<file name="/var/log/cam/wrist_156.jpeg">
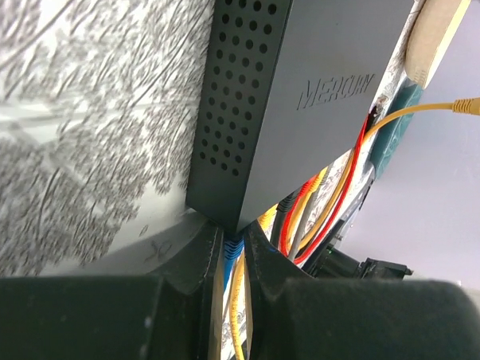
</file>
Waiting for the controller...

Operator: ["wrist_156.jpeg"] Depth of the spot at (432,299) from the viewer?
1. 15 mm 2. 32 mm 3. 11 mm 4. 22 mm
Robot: 2
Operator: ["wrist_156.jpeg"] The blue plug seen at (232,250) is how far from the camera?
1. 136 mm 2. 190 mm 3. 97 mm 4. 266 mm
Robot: 1
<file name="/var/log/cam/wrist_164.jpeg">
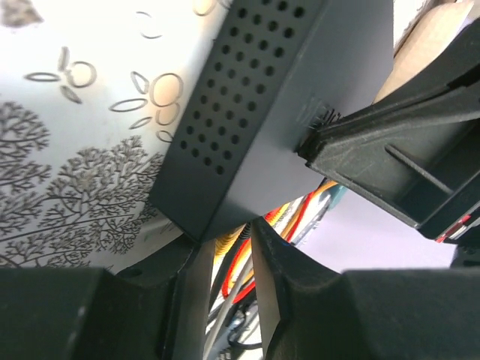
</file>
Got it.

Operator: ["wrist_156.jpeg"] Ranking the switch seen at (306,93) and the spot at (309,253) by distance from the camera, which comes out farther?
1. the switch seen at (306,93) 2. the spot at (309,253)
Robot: 2
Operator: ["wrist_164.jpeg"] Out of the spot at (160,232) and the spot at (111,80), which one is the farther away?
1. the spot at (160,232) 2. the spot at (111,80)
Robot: 1
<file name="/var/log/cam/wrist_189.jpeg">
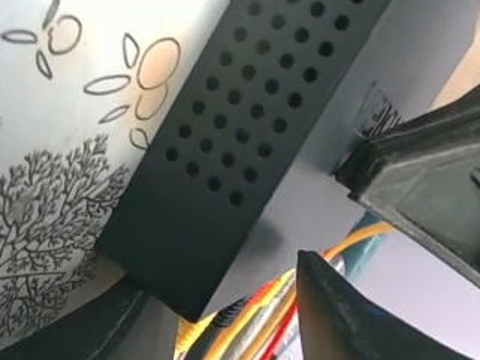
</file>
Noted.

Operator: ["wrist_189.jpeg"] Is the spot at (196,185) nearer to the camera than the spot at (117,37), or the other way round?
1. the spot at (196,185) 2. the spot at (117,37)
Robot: 2
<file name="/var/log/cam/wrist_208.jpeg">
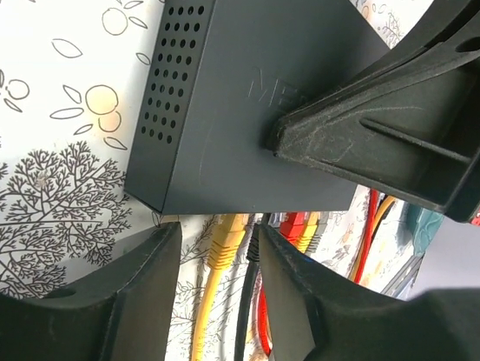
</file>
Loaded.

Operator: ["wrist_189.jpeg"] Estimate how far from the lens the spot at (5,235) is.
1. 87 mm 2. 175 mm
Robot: 1
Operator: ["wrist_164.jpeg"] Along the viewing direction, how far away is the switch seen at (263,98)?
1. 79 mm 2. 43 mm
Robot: 1
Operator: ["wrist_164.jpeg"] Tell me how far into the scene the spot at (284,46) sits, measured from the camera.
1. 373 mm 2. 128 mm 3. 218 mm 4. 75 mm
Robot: 4
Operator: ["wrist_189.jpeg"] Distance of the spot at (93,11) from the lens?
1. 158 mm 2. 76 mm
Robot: 2
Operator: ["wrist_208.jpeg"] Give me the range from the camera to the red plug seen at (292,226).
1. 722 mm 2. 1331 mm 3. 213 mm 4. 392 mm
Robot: 3
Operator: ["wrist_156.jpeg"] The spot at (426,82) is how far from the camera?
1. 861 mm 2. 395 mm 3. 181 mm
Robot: 2
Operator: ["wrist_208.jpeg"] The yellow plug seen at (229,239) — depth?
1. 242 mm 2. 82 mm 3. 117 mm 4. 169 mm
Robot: 4
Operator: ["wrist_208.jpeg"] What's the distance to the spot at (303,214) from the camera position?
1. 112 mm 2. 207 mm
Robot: 2
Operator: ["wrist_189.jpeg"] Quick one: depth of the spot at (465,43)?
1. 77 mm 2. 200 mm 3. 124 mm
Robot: 2
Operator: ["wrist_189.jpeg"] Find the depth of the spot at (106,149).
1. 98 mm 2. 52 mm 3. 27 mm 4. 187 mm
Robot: 1
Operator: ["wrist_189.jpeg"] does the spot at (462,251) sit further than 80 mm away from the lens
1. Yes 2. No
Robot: 1
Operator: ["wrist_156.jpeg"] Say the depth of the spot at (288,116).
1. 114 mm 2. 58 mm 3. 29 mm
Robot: 1
